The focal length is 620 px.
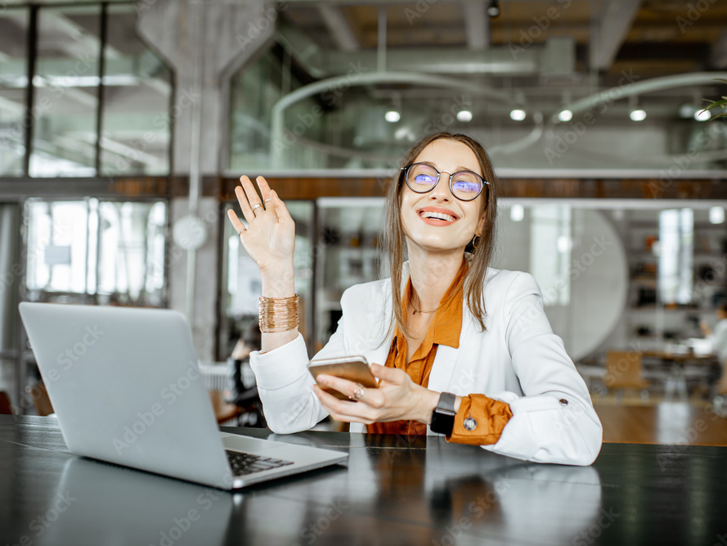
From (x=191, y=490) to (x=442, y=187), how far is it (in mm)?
1126

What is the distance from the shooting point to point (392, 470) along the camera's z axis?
1168 mm

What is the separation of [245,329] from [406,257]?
5.09 metres

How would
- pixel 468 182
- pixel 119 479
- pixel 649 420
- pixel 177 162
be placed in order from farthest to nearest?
pixel 177 162 > pixel 649 420 > pixel 468 182 > pixel 119 479

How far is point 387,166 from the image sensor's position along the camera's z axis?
6.99m

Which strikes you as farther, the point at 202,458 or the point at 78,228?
the point at 78,228

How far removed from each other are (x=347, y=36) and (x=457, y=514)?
7268mm

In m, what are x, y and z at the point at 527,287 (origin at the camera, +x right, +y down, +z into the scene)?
(0.48, 0.04, 1.80)

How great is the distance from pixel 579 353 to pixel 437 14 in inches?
223

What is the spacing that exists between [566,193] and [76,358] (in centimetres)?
620

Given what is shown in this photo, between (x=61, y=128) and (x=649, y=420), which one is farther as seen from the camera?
(x=61, y=128)

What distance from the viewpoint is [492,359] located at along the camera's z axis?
1.73 metres

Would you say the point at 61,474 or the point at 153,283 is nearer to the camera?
the point at 61,474

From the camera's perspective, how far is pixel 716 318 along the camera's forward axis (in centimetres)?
1047

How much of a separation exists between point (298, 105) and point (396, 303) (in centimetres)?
574

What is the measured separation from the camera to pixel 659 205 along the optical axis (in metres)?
6.66

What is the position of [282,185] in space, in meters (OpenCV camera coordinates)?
(-0.92, -0.99, 7.00)

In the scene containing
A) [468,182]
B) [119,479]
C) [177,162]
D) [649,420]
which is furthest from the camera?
[177,162]

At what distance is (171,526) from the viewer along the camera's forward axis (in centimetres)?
86

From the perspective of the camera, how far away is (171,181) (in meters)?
7.02

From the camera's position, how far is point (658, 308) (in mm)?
10626

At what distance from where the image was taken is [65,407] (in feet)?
4.06

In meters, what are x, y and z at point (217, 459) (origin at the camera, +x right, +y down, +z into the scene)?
(-0.24, 0.31, 1.01)
